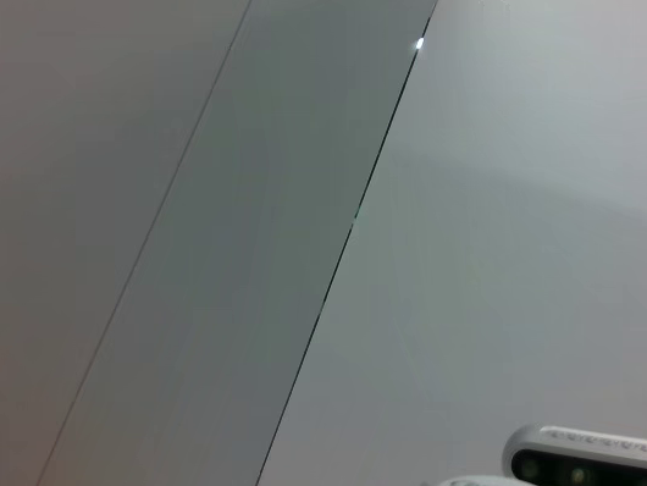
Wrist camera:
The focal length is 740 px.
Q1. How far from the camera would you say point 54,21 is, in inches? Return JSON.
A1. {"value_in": 17.6}

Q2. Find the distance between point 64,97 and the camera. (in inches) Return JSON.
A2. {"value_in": 18.4}

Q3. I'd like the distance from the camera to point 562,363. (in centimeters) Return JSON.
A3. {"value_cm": 85.2}

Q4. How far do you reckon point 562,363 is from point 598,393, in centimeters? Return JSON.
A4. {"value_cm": 4.8}

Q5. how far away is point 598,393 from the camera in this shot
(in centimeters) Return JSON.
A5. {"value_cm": 83.5}

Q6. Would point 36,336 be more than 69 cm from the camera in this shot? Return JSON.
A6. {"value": false}

